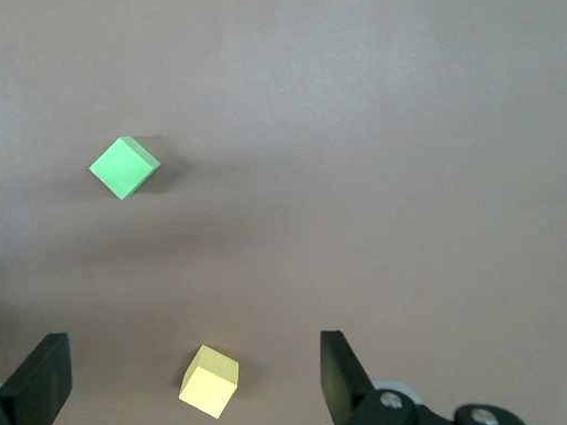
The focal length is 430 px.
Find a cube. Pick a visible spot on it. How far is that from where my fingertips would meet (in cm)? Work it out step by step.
Where the fingertips would meet: at (196, 338), depth ~ 16.4 cm
Cube: at (211, 380), depth ~ 59.4 cm
Ahead = object depth - fingertip depth = 59.4 - 16.4 = 43.0 cm
Right of the fingertips ~ -0.8 cm
Down from the fingertips ~ 21.6 cm
Distance = sqrt(ahead**2 + right**2 + down**2) = sqrt(43.0**2 + (-0.8)**2 + 21.6**2) = 48.1 cm
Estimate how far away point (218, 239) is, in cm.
61.9
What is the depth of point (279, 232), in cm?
61.3
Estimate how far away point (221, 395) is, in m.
0.596
